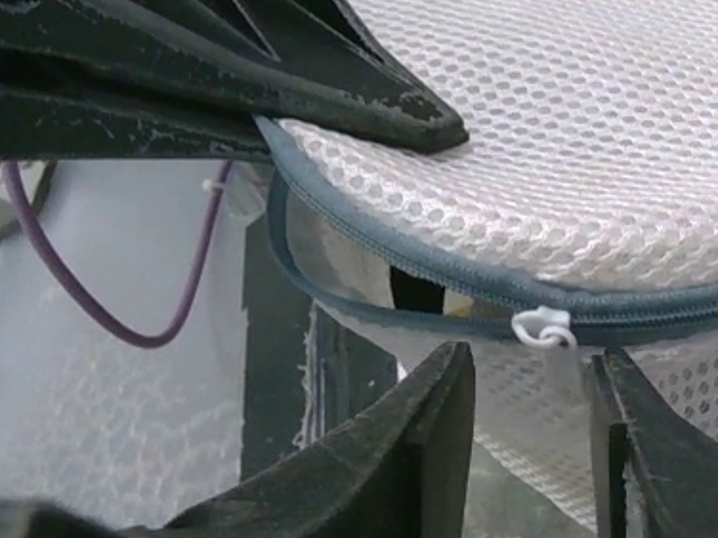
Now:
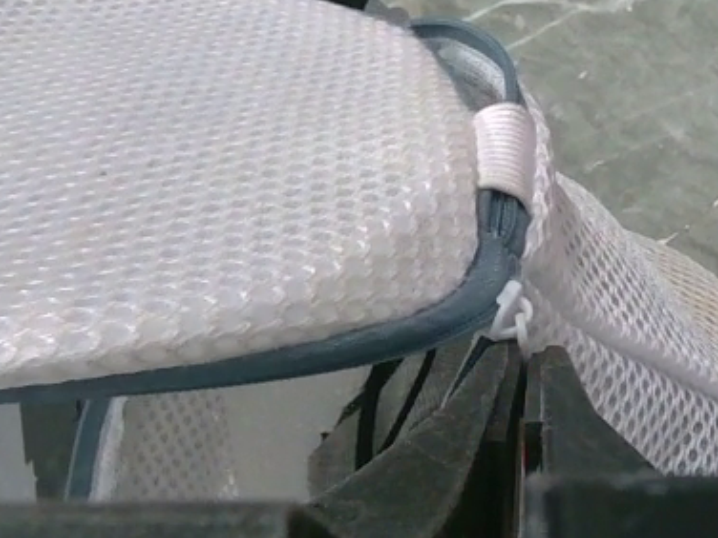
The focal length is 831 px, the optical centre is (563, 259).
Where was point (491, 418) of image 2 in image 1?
on the gripper
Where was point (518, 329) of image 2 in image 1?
moved
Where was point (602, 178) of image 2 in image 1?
out of view
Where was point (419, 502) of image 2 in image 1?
on the gripper
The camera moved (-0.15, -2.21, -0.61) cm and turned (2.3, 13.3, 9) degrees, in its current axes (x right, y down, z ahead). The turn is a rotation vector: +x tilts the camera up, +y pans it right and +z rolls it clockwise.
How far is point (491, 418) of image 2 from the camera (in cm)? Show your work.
Match in image 1: it moves with the camera, so can't triangulate
Depth ≈ 10.4 cm
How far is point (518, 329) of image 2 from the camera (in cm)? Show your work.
Match in image 1: it moved, so can't triangulate
Depth ≈ 13.8 cm
